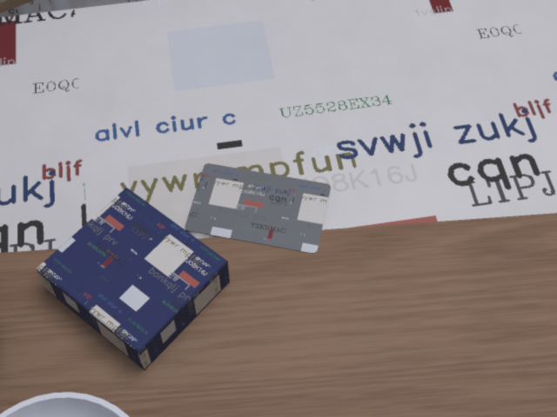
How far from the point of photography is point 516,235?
56.4 centimetres

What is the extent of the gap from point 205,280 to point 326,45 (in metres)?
0.228

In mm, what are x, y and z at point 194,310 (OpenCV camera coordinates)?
(-50, 60, 524)

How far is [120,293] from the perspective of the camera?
51.1 cm

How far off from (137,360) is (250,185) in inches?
5.60

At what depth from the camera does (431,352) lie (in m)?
0.521

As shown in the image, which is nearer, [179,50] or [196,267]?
[196,267]

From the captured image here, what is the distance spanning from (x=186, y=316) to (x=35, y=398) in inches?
3.84

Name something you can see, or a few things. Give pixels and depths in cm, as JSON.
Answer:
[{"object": "card", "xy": [258, 208], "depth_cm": 57.5}]

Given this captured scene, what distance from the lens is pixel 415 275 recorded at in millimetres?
549

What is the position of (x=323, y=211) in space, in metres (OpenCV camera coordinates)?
(0.029, 0.002, 0.573)

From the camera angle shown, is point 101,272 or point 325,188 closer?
point 101,272

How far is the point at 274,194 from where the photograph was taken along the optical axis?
1.905 ft

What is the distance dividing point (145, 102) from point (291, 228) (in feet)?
0.481

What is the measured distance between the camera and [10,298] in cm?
54.0

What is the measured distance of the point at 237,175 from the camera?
588 mm

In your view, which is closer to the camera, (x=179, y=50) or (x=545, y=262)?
(x=545, y=262)

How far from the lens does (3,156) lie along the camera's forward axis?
600 millimetres
